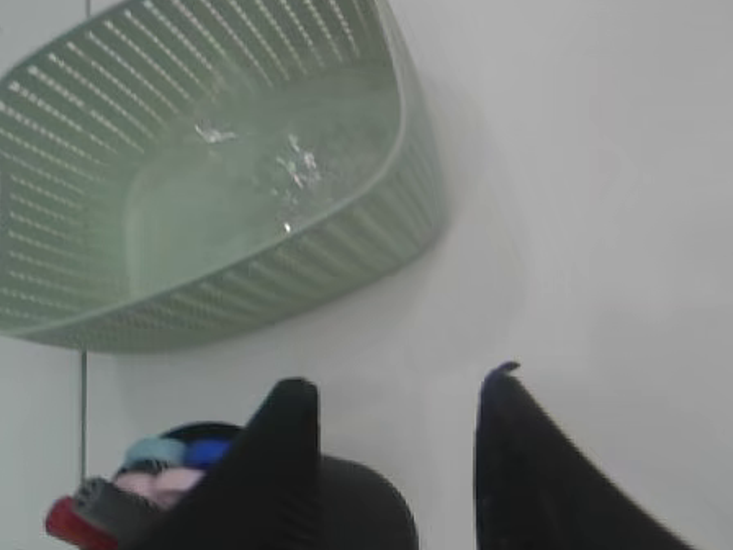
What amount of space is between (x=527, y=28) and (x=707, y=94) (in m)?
0.094

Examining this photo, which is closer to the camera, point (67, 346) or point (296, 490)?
point (296, 490)

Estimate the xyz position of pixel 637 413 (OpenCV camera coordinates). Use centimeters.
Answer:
(10.5, 5.3, 31.5)

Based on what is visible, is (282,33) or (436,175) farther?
(282,33)

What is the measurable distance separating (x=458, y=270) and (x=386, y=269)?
0.033 metres

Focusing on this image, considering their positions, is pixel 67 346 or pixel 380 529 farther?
pixel 67 346

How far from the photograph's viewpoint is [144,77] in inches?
16.61

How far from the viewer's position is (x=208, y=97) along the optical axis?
1.438 feet

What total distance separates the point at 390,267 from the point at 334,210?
0.076 m

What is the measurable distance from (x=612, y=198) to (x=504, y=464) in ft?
0.893

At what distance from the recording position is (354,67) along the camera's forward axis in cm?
42.0

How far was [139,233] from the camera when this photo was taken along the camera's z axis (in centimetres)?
44.6

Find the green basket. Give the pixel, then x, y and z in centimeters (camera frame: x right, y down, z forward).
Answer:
(22, 118), at (-17.4, -7.9, 40.8)

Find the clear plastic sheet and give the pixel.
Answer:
(247, 167)

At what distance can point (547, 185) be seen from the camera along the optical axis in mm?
360

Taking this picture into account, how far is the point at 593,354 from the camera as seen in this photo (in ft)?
1.079

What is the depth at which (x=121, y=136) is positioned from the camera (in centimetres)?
44.6

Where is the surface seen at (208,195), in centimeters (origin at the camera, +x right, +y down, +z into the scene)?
(-8.5, -4.3, 43.5)

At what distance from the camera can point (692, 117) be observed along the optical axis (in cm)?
34.3
